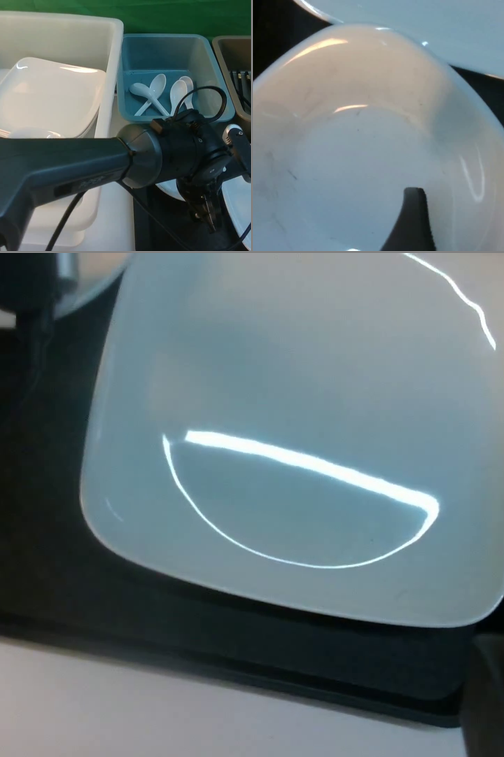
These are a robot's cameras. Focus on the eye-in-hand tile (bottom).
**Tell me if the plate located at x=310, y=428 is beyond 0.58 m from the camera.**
no

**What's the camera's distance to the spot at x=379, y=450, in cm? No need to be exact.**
36 cm

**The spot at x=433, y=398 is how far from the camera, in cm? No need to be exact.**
37 cm

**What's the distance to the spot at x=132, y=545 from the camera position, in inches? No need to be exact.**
13 in

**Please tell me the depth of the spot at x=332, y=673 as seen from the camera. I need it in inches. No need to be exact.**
14 in

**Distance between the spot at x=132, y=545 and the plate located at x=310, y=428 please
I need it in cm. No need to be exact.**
12 cm

